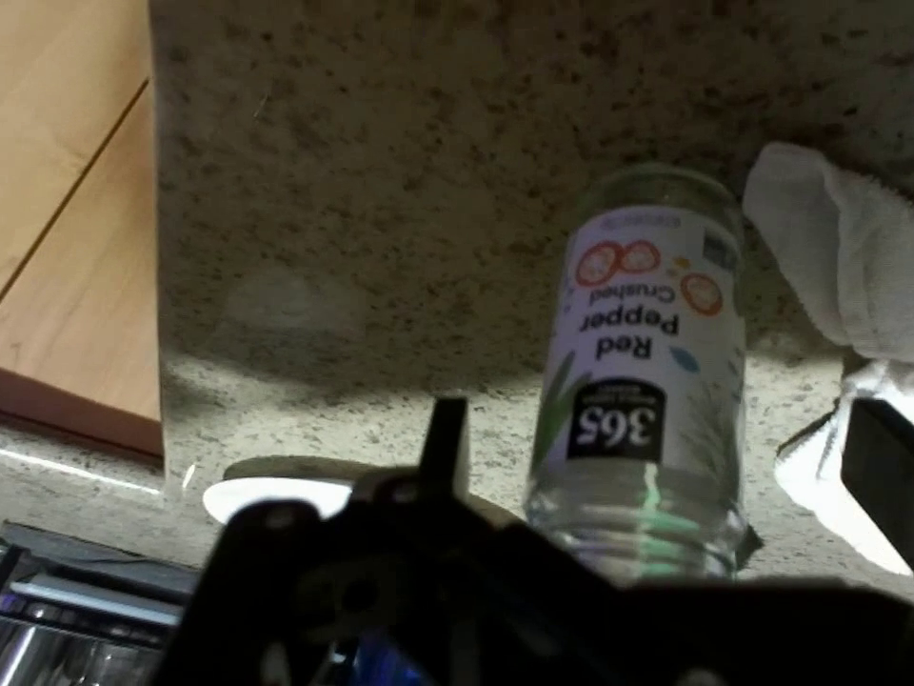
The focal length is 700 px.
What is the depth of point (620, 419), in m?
0.14
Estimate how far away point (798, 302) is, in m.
0.22
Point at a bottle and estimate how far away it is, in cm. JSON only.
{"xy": [634, 484], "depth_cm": 13.4}
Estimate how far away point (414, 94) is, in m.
0.17
